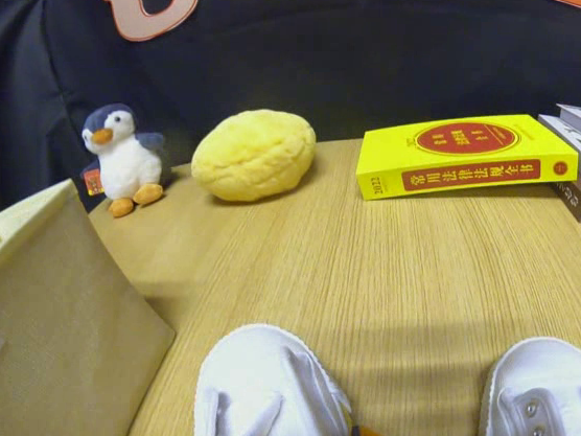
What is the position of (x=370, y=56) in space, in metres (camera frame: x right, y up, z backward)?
(0.127, 0.346, -0.553)

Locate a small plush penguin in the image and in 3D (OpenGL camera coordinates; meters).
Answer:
(121, 162), at (-0.288, 0.122, -0.535)

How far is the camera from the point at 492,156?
33.1 cm

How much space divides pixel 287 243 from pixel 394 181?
14.5 cm

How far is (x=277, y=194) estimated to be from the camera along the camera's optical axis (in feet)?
1.515

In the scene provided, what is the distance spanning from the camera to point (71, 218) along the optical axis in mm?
189

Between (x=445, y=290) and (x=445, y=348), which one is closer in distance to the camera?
(x=445, y=348)

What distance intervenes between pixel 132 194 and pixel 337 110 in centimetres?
40.8

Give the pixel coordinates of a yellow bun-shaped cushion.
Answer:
[254,155]

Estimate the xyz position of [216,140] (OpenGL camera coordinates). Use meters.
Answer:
(-0.094, 0.115, -0.423)

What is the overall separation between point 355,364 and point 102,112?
57.4cm

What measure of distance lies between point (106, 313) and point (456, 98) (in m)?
0.624

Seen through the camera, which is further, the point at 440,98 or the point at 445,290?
the point at 440,98

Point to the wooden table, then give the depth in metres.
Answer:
(414,277), 0.271 metres

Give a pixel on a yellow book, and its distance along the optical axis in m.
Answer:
(461, 155), 0.353 m

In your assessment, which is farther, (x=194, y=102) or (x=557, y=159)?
(x=194, y=102)

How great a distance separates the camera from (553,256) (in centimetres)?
24.8

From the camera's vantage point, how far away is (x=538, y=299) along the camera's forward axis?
0.213m

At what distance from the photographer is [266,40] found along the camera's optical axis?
0.594 metres

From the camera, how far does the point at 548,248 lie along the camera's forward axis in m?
0.259

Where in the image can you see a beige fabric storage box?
(27, 392)

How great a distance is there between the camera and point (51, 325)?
0.163 m
